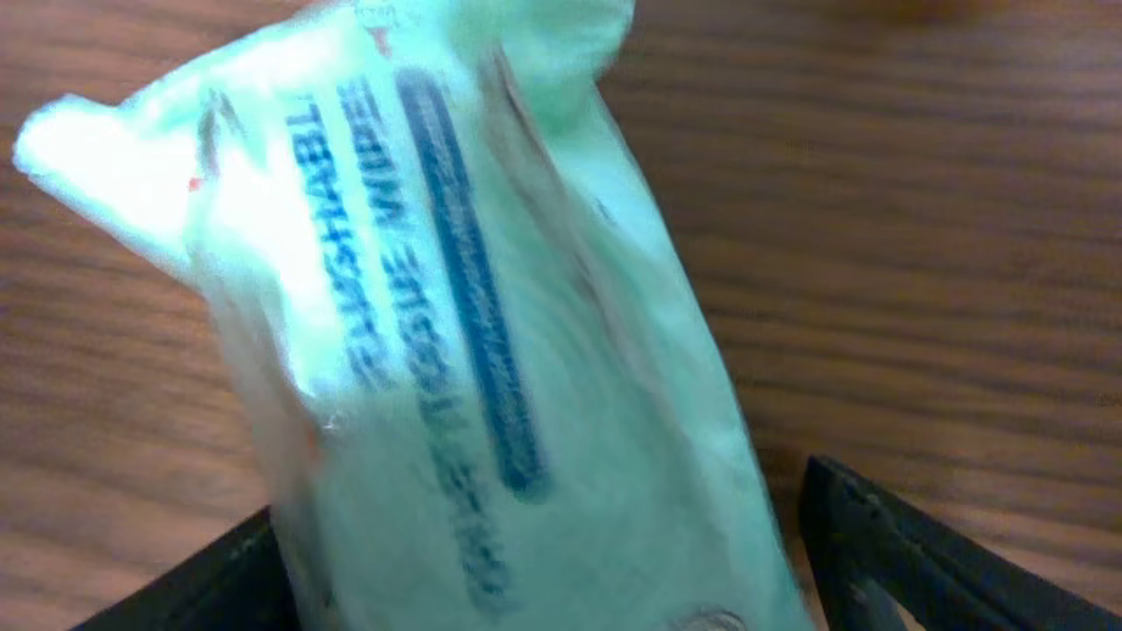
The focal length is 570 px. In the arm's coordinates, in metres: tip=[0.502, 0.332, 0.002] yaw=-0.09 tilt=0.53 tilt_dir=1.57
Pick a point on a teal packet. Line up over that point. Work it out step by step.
Teal packet: pixel (369, 174)
Where the gripper would land: (554, 521)
Gap right in the picture ≈ -0.018 m
Gap up in the picture ≈ 0.047 m
Picture right, in the arm's axes = (cos(yaw), sin(yaw)) = (cos(-0.09), sin(-0.09)) = (0.996, -0.090)
Picture up, in the arm's axes = (-sin(yaw), cos(yaw)) = (0.090, 0.996)
Move = gap right · picture right + gap up · picture up = -0.018 · (0.996, -0.090) + 0.047 · (0.090, 0.996) = (-0.014, 0.048) m
New position = tip + move = (0.502, 0.332) + (-0.014, 0.048) = (0.488, 0.380) m
Distance to move = √((-0.014)² + 0.048²) = 0.050 m
Lined up before the move (within 0.02 m)? 0.050 ≥ 0.02, so no
